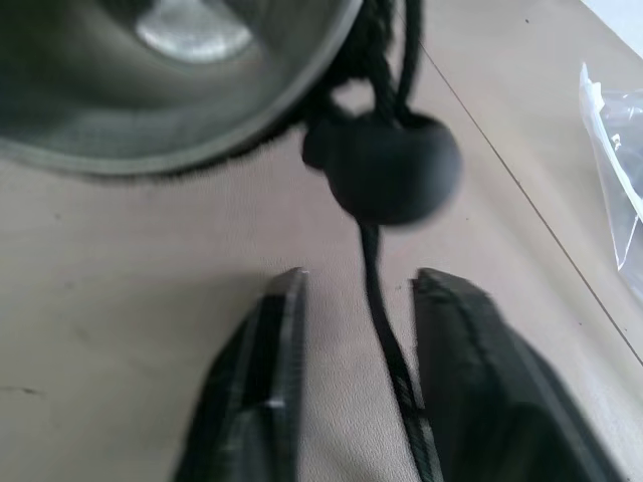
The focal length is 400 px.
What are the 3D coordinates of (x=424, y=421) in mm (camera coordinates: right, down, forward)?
(22, 38, 82)

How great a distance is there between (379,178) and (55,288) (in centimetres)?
7.7

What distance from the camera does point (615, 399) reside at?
4.96 inches

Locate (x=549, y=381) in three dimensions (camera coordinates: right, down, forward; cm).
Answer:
(3.8, 2.3, 6.3)

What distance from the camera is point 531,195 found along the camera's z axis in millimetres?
174

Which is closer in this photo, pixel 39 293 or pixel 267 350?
pixel 267 350

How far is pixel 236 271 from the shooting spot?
10.2cm

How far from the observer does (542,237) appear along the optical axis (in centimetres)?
16.1

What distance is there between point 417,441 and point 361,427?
13 mm

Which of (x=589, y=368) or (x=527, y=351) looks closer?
(x=527, y=351)

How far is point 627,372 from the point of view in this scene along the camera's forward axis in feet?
0.443

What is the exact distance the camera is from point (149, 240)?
3.93 inches

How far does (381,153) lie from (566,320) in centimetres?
11.6

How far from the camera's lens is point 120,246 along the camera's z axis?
0.097 metres

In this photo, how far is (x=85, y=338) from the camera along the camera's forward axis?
0.281ft

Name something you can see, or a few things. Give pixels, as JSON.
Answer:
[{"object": "shiny metal cup", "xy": [172, 81]}]

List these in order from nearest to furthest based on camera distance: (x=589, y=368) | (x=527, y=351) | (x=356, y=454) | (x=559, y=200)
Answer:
(x=527, y=351) → (x=356, y=454) → (x=589, y=368) → (x=559, y=200)

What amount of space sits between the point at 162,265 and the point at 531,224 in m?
0.144
